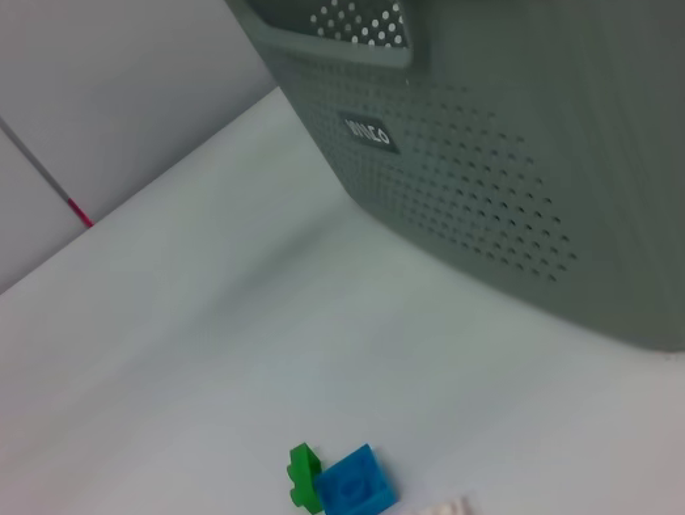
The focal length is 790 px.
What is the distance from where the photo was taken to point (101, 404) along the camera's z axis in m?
0.553

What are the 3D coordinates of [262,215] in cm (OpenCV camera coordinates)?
(-6.5, -3.4, 64.5)

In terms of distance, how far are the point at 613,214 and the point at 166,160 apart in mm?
640

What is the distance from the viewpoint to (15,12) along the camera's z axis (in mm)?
742

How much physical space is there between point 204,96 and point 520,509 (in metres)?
0.633

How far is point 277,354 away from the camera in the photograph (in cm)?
49.4

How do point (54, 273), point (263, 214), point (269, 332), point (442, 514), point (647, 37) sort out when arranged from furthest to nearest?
point (54, 273)
point (263, 214)
point (269, 332)
point (442, 514)
point (647, 37)

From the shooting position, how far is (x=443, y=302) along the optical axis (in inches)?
17.80

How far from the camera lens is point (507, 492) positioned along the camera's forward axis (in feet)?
1.111

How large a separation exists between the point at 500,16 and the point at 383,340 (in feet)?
0.775

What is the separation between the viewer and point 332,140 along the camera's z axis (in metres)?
0.493

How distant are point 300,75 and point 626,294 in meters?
0.216

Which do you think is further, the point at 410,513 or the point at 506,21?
the point at 410,513

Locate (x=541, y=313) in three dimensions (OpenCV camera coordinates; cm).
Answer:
(10.1, 2.9, 40.6)

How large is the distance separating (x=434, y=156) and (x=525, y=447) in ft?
0.447

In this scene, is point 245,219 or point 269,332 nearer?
point 269,332

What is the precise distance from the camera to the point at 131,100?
81.9 cm

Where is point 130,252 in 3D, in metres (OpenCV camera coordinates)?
(-0.194, -0.005, 0.724)

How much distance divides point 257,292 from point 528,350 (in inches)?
8.94

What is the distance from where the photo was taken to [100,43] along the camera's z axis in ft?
2.577

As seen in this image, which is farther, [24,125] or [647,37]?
[24,125]

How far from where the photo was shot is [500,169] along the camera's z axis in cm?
32.6

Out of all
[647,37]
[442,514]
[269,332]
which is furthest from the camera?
[269,332]
